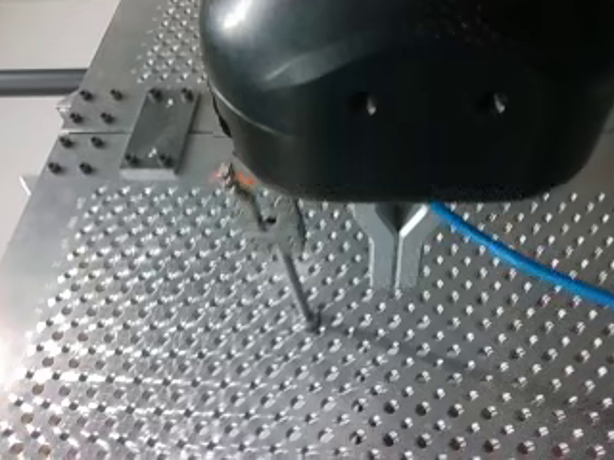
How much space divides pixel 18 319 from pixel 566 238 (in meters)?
0.406

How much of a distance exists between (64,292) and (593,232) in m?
0.396

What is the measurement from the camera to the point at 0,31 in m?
1.877

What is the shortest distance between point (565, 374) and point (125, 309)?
12.16 inches

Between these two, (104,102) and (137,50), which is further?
(137,50)

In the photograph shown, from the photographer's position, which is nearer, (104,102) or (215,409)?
(215,409)

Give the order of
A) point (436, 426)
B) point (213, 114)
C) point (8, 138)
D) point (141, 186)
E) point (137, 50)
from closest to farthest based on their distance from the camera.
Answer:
point (436, 426), point (141, 186), point (213, 114), point (137, 50), point (8, 138)

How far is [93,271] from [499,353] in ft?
1.007

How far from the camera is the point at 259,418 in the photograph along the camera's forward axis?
14.72 inches

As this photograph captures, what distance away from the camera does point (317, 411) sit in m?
0.371

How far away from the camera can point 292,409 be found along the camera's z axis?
374 millimetres

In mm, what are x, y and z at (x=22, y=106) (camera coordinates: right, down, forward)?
(-802, -349, 1731)

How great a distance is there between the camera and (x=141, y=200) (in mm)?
495

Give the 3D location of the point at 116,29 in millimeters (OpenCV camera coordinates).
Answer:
(-198, -209, 634)

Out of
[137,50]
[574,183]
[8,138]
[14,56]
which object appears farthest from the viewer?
[14,56]

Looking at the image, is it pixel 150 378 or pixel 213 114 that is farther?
pixel 213 114

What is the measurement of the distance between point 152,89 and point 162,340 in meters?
0.255

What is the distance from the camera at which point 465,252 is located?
41.8 centimetres

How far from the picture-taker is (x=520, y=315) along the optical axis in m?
0.384

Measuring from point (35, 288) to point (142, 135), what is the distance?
0.522 feet

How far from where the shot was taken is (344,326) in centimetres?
40.0

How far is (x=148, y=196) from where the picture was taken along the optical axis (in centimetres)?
49.6

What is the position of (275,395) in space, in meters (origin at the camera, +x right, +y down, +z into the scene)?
(-0.021, 0.109, 0.381)
